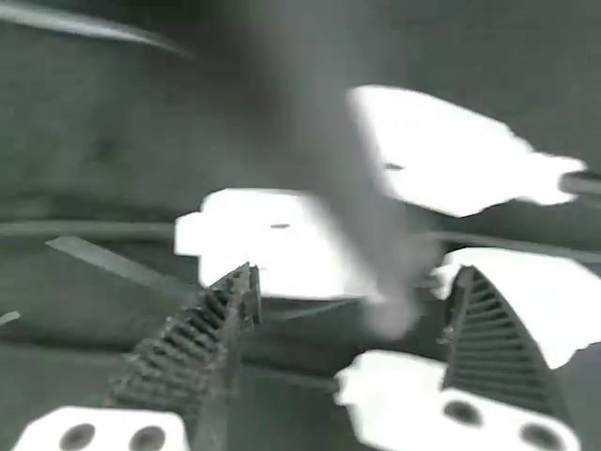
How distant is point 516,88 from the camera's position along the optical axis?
149 millimetres

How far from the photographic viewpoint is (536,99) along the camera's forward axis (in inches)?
5.96

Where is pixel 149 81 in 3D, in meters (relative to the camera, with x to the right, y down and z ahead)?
(-0.042, -0.040, 0.125)

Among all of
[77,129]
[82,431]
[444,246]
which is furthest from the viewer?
[444,246]

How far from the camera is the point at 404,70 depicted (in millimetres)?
140

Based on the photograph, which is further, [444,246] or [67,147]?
[444,246]

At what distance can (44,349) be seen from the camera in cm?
13.9

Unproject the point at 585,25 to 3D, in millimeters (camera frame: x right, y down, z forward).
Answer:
(102, -68, 148)

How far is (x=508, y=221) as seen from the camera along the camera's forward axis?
6.23 inches

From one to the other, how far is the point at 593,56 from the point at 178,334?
167 millimetres

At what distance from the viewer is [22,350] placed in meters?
0.138

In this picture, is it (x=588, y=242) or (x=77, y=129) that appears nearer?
(x=77, y=129)

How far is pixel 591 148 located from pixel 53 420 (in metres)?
0.189

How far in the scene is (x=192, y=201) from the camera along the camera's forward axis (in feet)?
0.454

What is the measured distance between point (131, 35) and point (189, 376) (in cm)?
9.3

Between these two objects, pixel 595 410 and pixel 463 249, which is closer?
pixel 463 249

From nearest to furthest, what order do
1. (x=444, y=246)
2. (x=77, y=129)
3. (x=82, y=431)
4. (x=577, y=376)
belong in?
(x=82, y=431)
(x=77, y=129)
(x=444, y=246)
(x=577, y=376)

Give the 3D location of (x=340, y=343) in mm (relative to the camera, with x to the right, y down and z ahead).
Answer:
(17, 45, 157)

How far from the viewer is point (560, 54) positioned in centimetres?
14.9

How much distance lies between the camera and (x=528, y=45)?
0.147m

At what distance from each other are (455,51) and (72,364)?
6.45 inches

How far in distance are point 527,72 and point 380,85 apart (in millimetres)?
55

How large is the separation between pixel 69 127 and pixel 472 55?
12.9 cm
